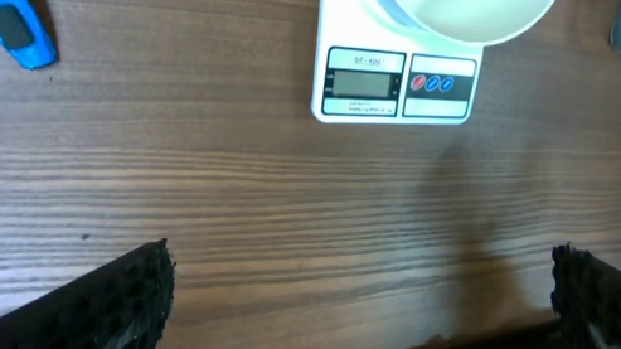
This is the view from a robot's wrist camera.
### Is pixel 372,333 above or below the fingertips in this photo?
below

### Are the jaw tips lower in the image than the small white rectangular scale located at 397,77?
yes

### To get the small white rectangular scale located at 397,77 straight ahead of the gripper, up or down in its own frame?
down

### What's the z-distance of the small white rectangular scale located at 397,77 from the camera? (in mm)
342

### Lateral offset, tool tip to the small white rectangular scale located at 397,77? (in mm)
right by 22

